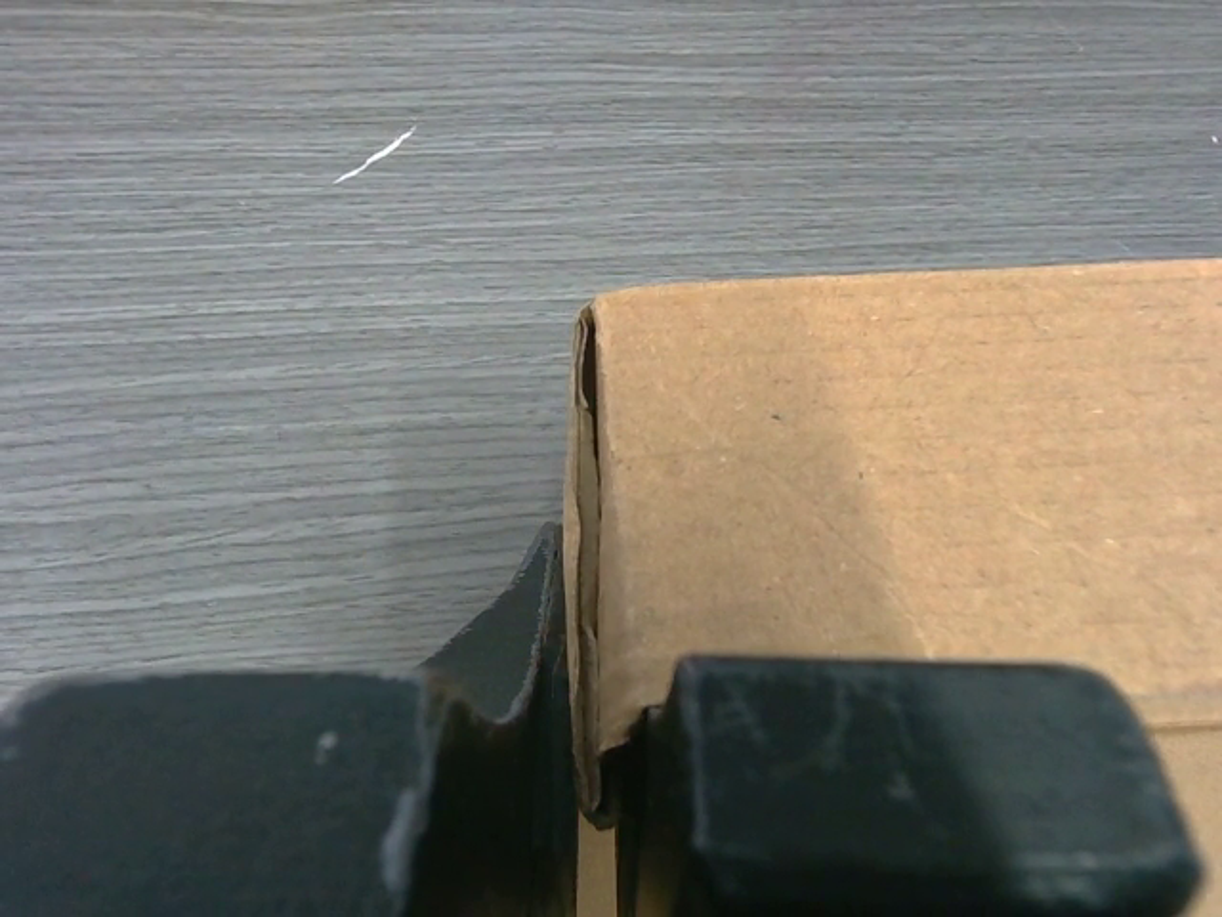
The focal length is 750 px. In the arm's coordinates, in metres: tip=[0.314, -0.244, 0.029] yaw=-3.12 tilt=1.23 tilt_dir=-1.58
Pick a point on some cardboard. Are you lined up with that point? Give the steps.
Cardboard: at (957, 463)
Where the gripper would land, going straight down: (596, 554)
Offset right in the picture ≈ 0.028 m
Offset up in the picture ≈ -0.013 m, ignoring height (the point only appears above the landing spot because of the viewpoint)
Picture right, in the arm's axes = (cos(yaw), sin(yaw)) = (cos(-3.12), sin(-3.12)) = (-1.000, -0.022)
Picture up, in the arm's axes = (-sin(yaw), cos(yaw)) = (0.022, -1.000)
Move = offset right * picture right + offset up * picture up = 0.028 * (-1.000, -0.022) + (-0.013) * (0.022, -1.000) = (-0.028, 0.012) m
New position = tip + move = (0.314, -0.244) + (-0.028, 0.012) = (0.286, -0.232) m
Distance to move = sqrt((-0.028)^2 + 0.012^2) = 0.030 m
Lined up (within 0.02 m)? 0.030 >= 0.02, so no
